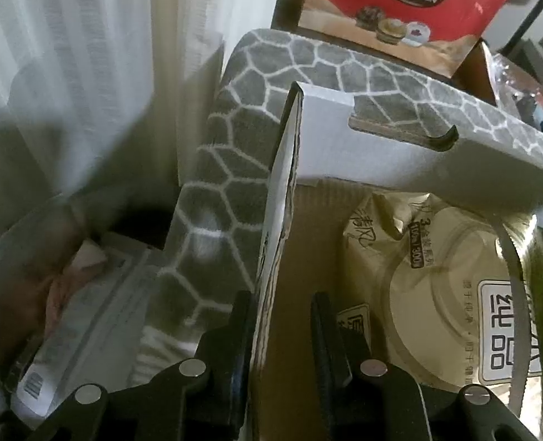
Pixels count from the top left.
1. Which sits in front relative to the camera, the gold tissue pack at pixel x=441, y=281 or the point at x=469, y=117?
That would be the gold tissue pack at pixel x=441, y=281.
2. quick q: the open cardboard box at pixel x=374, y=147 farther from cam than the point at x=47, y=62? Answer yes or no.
no
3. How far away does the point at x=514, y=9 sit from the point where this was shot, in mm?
About 717 millimeters from the camera.
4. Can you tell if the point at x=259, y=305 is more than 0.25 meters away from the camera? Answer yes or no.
no
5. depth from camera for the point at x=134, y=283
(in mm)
Depth: 431 millimeters.
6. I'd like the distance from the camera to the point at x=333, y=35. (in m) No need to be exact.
About 0.55 meters.
